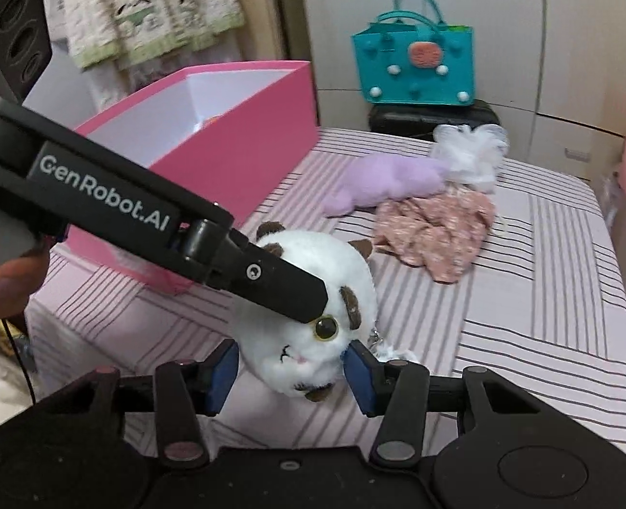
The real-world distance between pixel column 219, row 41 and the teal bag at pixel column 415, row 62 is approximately 71.0 cm.
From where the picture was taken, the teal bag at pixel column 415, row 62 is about 75.6 cm away.
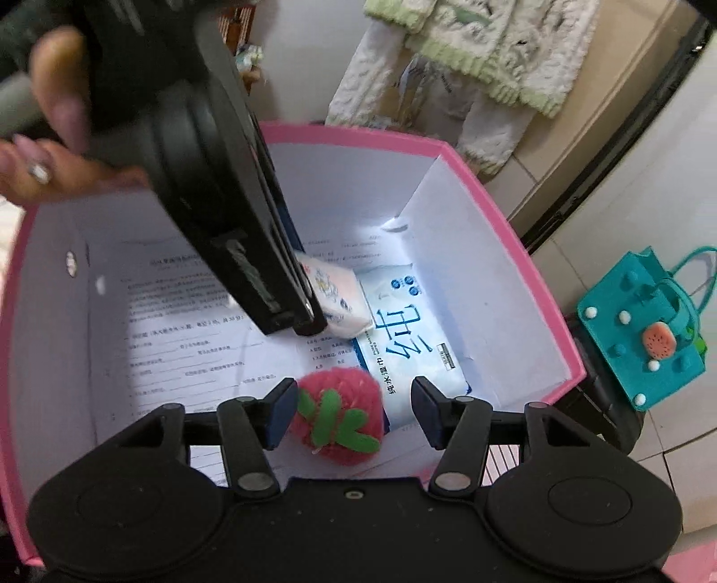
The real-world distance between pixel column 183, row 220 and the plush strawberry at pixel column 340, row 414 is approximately 14.6 cm.
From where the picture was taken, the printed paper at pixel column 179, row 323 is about 21.4 cm away.
